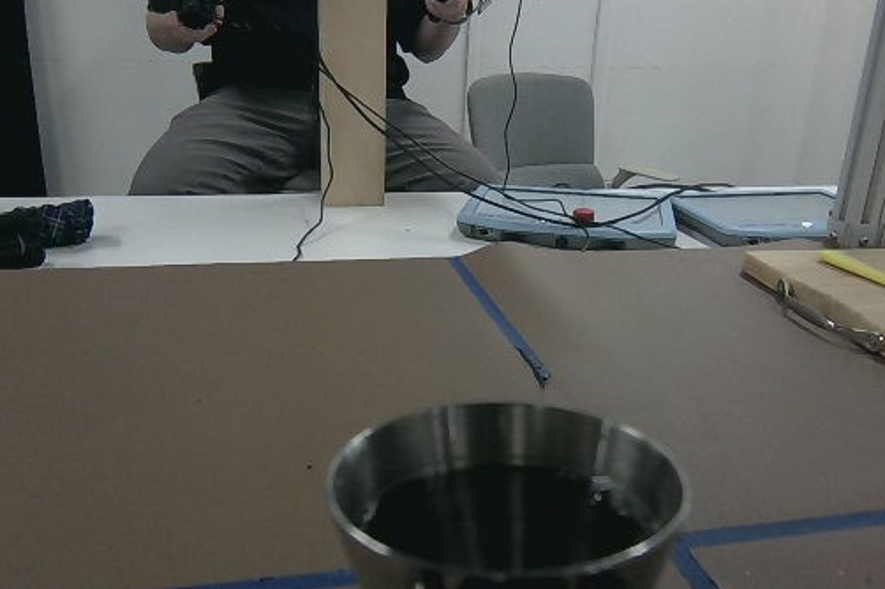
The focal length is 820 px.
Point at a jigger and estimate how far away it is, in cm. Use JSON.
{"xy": [508, 531], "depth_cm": 12.4}
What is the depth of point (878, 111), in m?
0.71
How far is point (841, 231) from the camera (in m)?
0.75
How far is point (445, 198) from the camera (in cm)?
136.6
